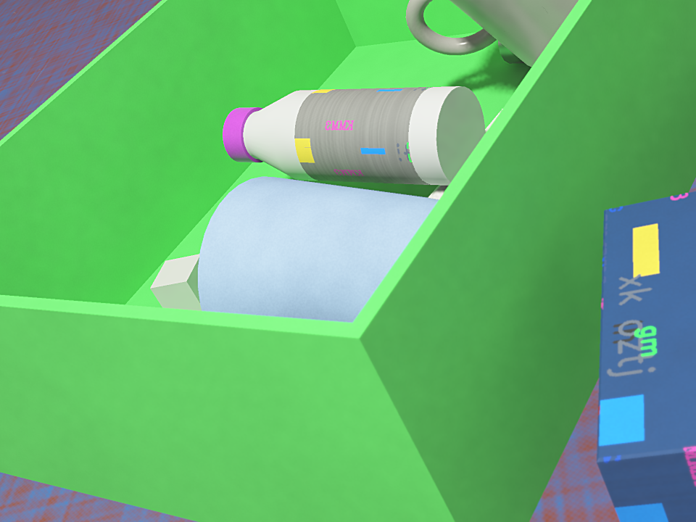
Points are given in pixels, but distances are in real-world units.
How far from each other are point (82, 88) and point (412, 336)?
1.087 feet

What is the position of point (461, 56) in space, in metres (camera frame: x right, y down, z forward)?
(0.073, -0.132, 0.694)

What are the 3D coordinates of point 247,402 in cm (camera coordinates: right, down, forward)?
(-3.3, 4.7, 35.8)

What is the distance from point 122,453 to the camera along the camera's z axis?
442mm

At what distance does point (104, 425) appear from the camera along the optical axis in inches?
16.98

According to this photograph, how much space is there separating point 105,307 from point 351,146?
18.9cm

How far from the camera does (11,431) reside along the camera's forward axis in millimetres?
490

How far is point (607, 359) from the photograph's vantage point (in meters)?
0.32

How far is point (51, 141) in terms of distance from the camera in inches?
22.47

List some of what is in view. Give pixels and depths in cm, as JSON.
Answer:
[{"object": "cube", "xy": [178, 284], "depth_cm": 56.2}]

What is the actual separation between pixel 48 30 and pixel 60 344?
0.82 meters

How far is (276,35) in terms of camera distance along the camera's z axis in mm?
708

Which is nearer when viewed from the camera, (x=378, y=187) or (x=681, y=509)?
(x=681, y=509)

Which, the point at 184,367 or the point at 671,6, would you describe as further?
the point at 671,6

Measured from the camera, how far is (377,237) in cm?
41.6

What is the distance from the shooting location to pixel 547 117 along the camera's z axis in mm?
385

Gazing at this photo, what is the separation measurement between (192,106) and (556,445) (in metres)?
0.34

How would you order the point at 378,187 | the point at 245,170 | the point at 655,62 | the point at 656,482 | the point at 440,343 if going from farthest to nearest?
the point at 245,170, the point at 378,187, the point at 655,62, the point at 440,343, the point at 656,482
